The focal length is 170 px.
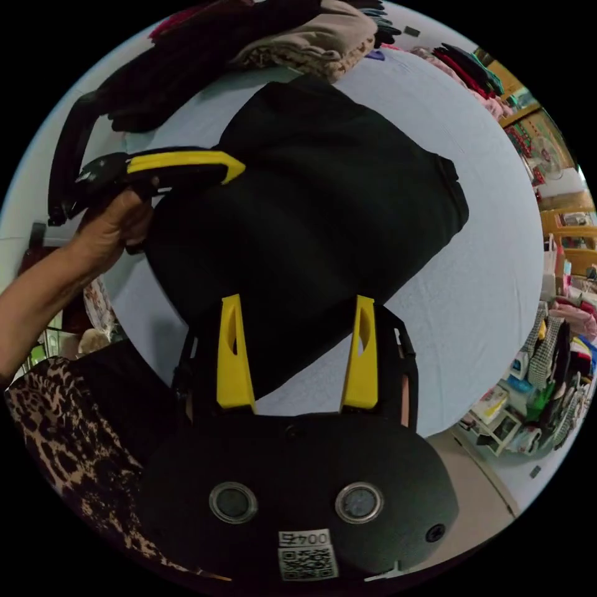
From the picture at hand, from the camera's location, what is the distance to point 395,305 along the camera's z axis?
7.92 inches
